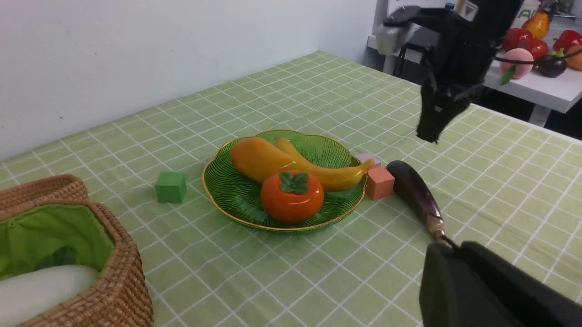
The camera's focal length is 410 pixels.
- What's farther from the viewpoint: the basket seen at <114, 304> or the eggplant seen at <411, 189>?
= eggplant
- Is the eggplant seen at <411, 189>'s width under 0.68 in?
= no
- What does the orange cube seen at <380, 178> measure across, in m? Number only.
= 0.039
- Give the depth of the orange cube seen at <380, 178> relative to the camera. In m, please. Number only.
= 0.595
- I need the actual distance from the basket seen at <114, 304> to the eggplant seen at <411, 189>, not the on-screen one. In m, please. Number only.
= 0.411
